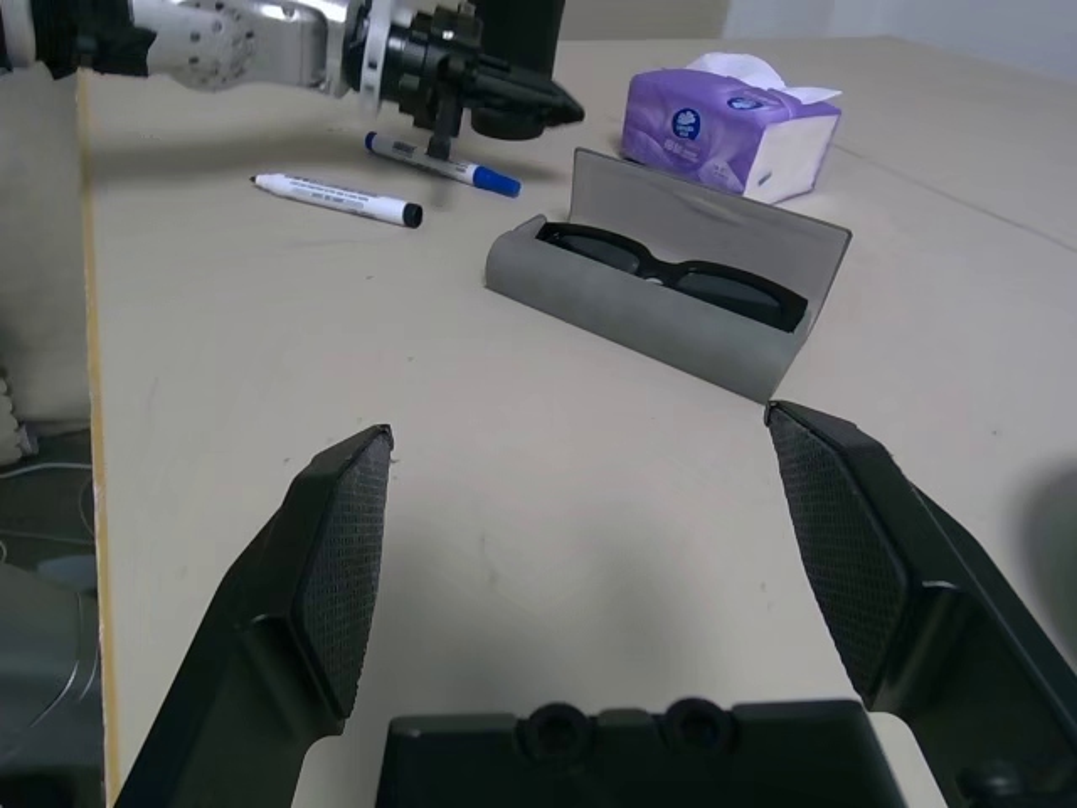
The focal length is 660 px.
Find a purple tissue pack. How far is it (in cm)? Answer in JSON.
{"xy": [731, 135], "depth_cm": 43.0}
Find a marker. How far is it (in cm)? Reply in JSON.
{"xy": [477, 175], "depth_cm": 44.3}
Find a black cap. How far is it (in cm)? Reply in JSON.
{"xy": [413, 211], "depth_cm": 39.0}
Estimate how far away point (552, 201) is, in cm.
44.3
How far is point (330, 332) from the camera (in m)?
0.306
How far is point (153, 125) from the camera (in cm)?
48.7
